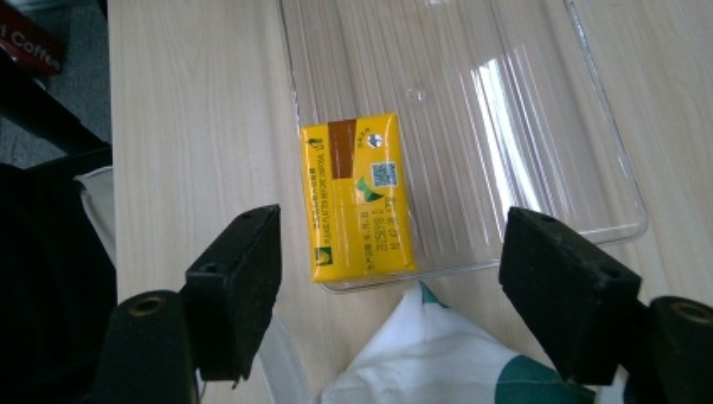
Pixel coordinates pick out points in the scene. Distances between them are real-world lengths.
How much is the distance from pixel [471, 192] to pixel [286, 105]? Reply in plain English. approx 6 inches
What distance separates the yellow drink carton from the camera? Reply in plain English. Not visible? Then just say "missing". It's about 6 inches away.
Guess how far pixel [84, 130] is from the lens. Reply in plain English. Estimated at 21 inches.
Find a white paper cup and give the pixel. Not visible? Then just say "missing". missing
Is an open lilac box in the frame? nope
